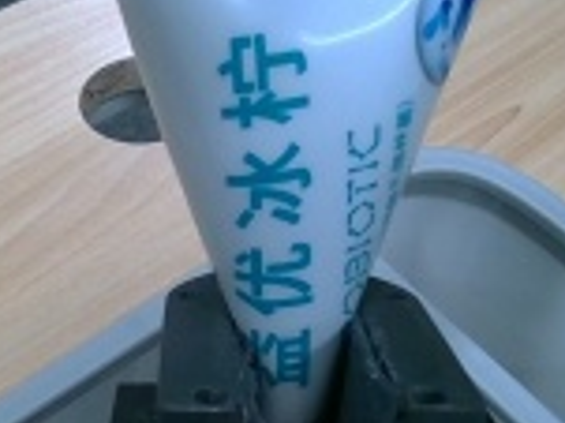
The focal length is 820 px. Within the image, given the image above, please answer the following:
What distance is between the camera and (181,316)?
92mm

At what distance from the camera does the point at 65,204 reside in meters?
0.287

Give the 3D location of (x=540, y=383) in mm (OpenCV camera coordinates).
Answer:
(50, 34, 162)

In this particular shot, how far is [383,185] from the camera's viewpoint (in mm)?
81

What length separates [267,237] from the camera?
8.1 cm

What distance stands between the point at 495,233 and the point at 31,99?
218mm

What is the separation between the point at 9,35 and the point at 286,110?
301 millimetres

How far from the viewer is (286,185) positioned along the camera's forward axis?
0.078 meters

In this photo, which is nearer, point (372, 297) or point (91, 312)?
point (372, 297)

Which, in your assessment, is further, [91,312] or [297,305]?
[91,312]

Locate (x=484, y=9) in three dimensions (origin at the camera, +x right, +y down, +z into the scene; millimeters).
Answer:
(86, -87, 374)

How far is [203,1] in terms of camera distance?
69mm

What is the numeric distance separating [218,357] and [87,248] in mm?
201

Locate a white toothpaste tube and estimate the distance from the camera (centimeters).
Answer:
(304,54), 7.1 centimeters

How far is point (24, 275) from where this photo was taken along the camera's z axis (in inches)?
10.50

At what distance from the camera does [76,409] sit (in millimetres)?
124

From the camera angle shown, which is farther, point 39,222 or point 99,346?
point 39,222

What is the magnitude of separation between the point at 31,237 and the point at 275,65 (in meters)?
0.224
